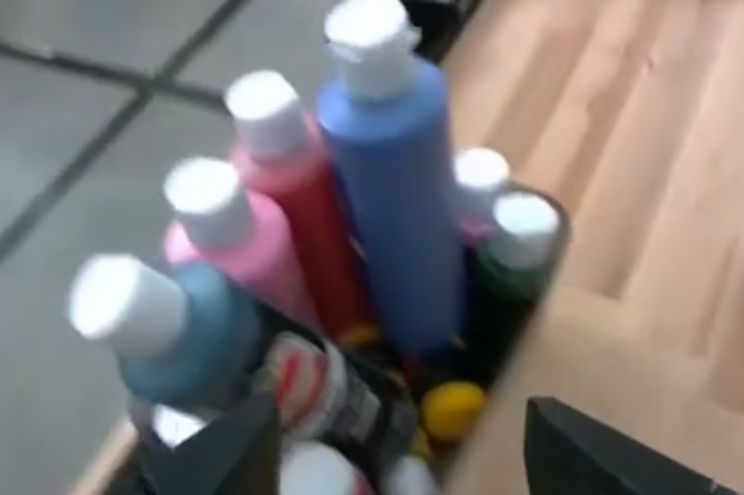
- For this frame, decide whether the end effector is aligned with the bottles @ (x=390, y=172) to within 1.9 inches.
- Yes
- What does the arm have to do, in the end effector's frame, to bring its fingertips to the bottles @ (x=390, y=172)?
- 0.2 inches to the right / 0.9 inches up / 6.0 inches forward
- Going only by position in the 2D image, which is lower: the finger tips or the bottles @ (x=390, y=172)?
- The finger tips
